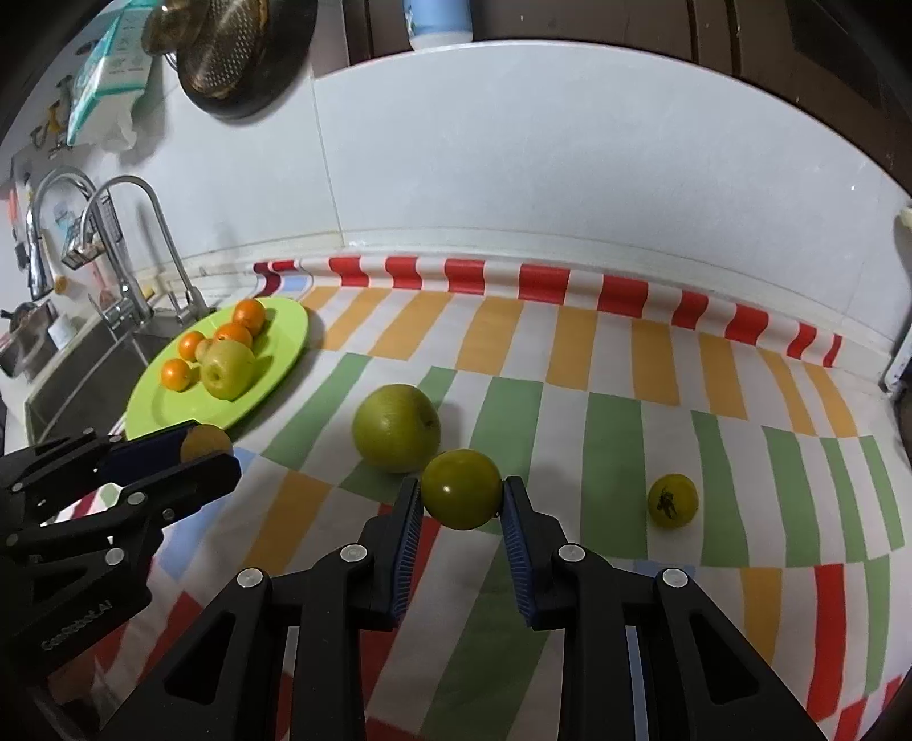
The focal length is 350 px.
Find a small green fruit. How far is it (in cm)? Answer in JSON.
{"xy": [461, 488], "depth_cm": 10.9}
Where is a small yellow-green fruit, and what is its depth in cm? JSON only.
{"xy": [673, 500], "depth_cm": 14.7}
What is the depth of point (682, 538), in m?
0.152
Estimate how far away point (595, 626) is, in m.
0.053
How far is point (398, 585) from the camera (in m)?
0.073
